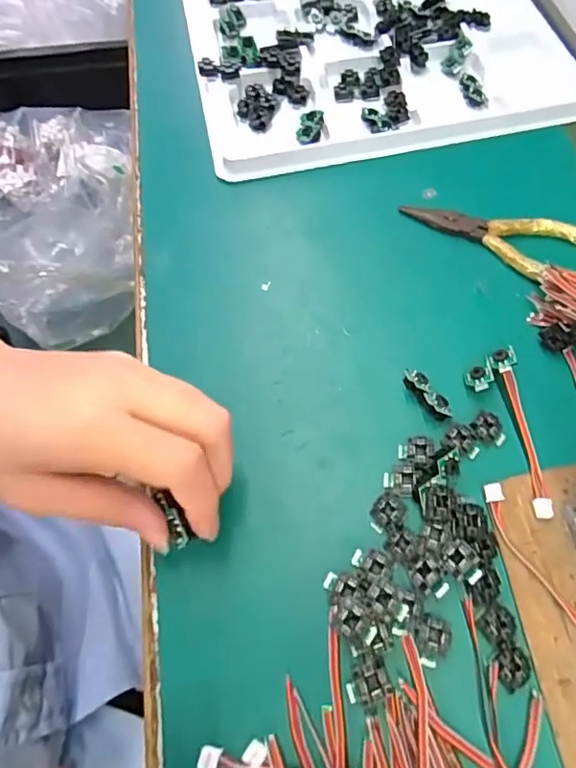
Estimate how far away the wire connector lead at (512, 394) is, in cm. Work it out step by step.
Endpoints: (499, 350), (543, 520)
Actual span ≈ 8.9 cm
Apparent span = √((543 − 499)² + (520 − 350)²) = 176 px
Focal length ≈ 540 px
Depth = focal length × actual span ÷ apparent span = 540 × 8.9 ÷ 176 = 27.3 cm
